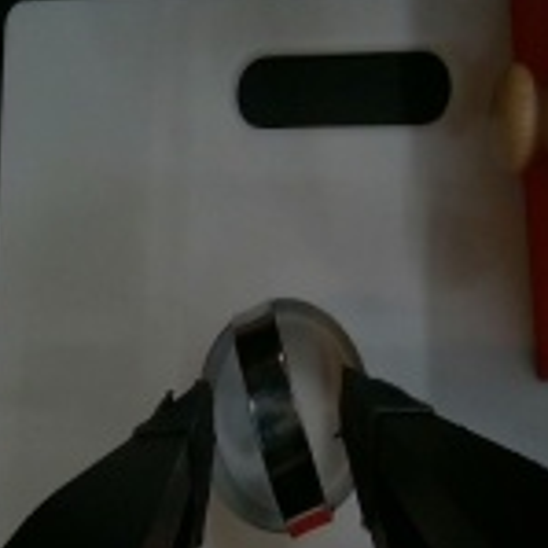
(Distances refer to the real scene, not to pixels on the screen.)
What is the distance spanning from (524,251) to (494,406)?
47 millimetres

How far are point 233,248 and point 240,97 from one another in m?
0.050

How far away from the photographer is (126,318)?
0.235 m

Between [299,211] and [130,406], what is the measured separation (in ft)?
0.298

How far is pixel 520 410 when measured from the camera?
0.731 feet

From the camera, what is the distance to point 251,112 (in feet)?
0.808

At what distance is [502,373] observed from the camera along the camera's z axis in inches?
8.86

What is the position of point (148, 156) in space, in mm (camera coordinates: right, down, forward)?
(-53, -37, 245)

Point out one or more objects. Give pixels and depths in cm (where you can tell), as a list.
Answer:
- white cutting board [182,200]: 24.1 cm
- cutter [274,421]

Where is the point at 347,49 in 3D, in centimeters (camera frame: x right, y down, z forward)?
(3.0, -6.9, 24.7)

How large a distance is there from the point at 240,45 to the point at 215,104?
0.022 meters

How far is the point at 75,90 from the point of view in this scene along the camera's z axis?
0.826 ft

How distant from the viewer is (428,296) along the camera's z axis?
0.230m

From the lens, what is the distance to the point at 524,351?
0.742 feet

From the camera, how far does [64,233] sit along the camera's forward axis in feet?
0.794
